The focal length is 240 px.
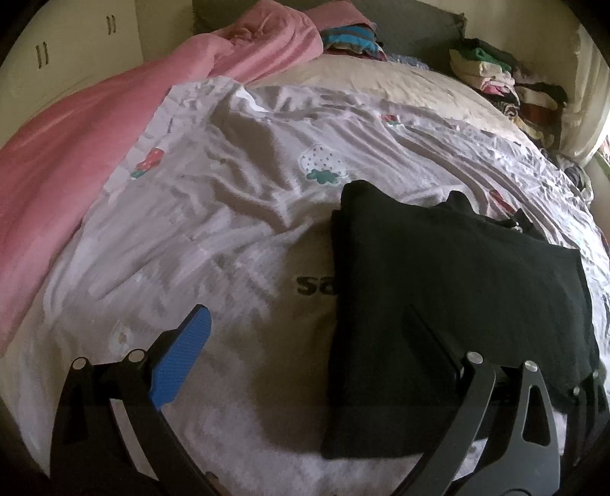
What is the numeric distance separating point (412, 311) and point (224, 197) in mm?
223

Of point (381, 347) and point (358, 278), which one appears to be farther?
point (358, 278)

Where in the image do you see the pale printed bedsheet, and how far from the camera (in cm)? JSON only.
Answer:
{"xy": [228, 237], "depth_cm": 20.9}

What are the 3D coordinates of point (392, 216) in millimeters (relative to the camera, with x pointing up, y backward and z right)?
(23, -192, 76)

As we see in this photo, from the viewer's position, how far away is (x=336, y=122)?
1.109ft

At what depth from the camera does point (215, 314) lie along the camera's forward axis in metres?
0.168

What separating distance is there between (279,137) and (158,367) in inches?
11.74

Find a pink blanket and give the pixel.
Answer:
(76,152)

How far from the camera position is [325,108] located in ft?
1.195

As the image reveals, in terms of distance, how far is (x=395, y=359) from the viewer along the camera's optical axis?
124mm

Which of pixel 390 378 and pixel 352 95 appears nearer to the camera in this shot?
pixel 390 378

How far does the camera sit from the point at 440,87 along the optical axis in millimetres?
798

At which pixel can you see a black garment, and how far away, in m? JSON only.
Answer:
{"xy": [457, 298], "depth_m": 0.154}

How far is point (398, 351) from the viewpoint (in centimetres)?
12.8

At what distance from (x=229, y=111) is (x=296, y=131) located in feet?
0.498

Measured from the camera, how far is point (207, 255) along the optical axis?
0.646ft

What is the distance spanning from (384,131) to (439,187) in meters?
0.146

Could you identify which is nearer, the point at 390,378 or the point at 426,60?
the point at 390,378

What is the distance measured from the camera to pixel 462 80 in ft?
3.556

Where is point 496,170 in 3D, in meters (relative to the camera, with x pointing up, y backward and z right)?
(0.141, -0.324, 0.371)
